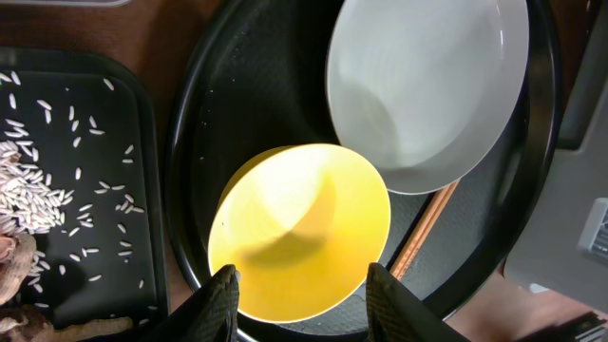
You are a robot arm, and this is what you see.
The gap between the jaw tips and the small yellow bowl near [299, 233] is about 5.6 in.
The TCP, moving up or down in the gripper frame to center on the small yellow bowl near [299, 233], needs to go 2.9 in down.
